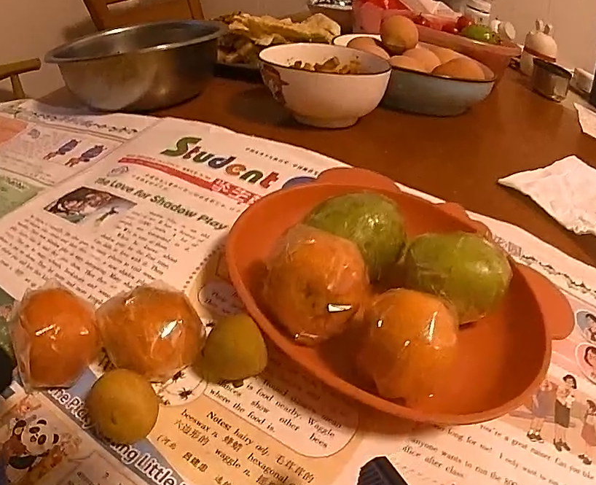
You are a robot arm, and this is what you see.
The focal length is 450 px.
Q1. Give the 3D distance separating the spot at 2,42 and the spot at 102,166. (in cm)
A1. 96.1

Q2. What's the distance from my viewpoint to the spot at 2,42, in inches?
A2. 35.6

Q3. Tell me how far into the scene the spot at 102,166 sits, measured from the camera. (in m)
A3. 0.317

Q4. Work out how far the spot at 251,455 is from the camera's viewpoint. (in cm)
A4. 14.6

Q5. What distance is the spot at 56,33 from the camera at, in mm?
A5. 1059

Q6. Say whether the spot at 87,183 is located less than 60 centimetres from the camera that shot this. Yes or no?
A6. Yes.

